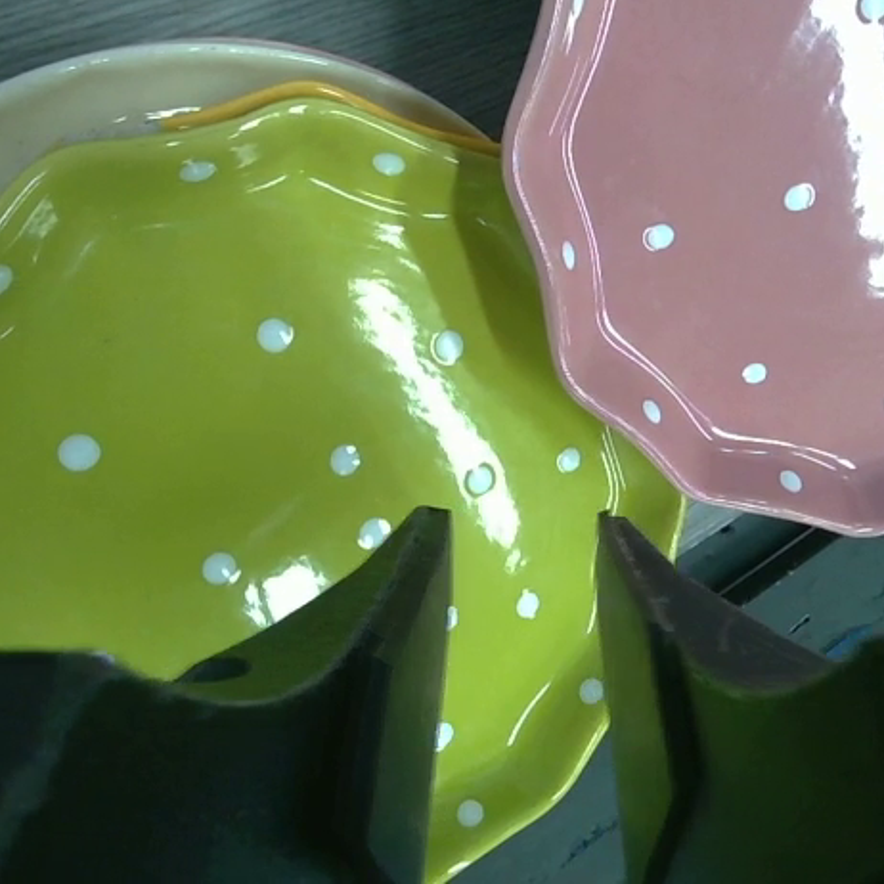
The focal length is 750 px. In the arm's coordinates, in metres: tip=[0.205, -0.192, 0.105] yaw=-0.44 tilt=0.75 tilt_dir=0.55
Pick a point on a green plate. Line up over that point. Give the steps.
Green plate: pixel (232, 343)
Where the gripper would land: (437, 457)
Gap right in the image ≈ -0.045 m
Gap up in the image ≈ 0.032 m
Image right, in the arm's axes = (cos(yaw), sin(yaw)) = (cos(-0.44), sin(-0.44)) = (0.905, -0.426)
Image up, in the arm's axes = (-sin(yaw), cos(yaw)) = (0.426, 0.905)
Move = gap right × image right + gap up × image up = -0.045 × (0.905, -0.426) + 0.032 × (0.426, 0.905) = (-0.027, 0.048) m
New position = tip + move = (0.205, -0.192) + (-0.027, 0.048) = (0.178, -0.144) m
Length of the move = √((-0.027)² + 0.048²) = 0.055 m
Already lined up (within 0.02 m)? 0.055 ≥ 0.02, so no
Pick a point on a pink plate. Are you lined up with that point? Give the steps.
Pink plate: pixel (831, 203)
Where the gripper would land: (437, 457)
Gap right in the image ≈ 0.088 m
Gap up in the image ≈ 0.061 m
Image right, in the arm's axes = (cos(yaw), sin(yaw)) = (cos(-0.44), sin(-0.44)) = (0.905, -0.426)
Image up, in the arm's axes = (-sin(yaw), cos(yaw)) = (0.426, 0.905)
Move = gap right × image right + gap up × image up = 0.088 × (0.905, -0.426) + 0.061 × (0.426, 0.905) = (0.106, 0.018) m
New position = tip + move = (0.205, -0.192) + (0.106, 0.018) = (0.311, -0.174) m
Length of the move = √(0.106² + 0.018²) = 0.108 m
Lined up (within 0.02 m)? 0.108 ≥ 0.02, so no
